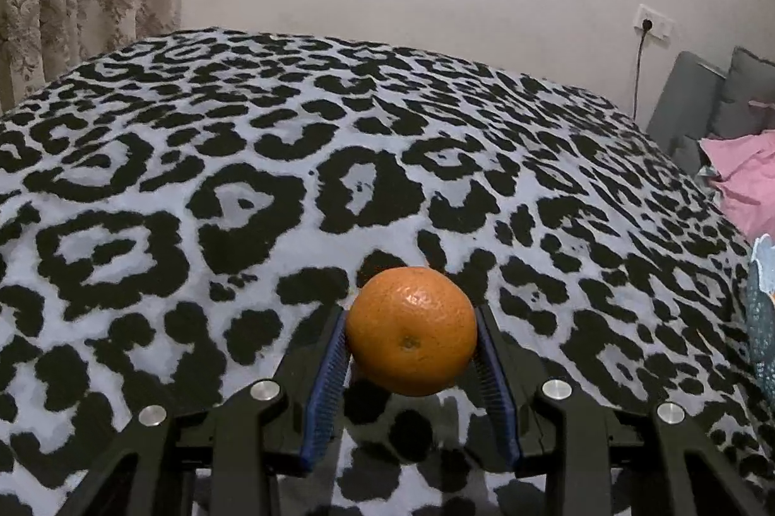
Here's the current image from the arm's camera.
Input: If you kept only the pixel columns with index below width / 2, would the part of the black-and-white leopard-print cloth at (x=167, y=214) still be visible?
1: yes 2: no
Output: 1
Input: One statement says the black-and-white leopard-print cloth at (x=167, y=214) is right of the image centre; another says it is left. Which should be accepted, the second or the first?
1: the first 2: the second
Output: 2
